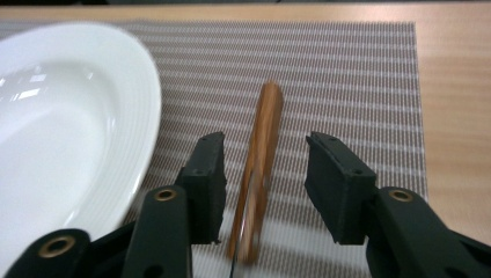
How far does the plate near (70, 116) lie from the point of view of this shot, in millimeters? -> It's 177 mm away.
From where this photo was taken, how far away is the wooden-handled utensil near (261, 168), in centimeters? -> The camera is 12.7 cm from the wooden-handled utensil near (261, 168).
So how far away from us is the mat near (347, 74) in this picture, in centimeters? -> Approximately 15.9 cm.
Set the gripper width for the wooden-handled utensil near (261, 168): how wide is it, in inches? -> The wooden-handled utensil near (261, 168): about 0.5 in.
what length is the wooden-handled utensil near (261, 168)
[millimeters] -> Looks like 100 mm.
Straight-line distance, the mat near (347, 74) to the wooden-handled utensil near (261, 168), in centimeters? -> Around 8.6 cm, point to point.
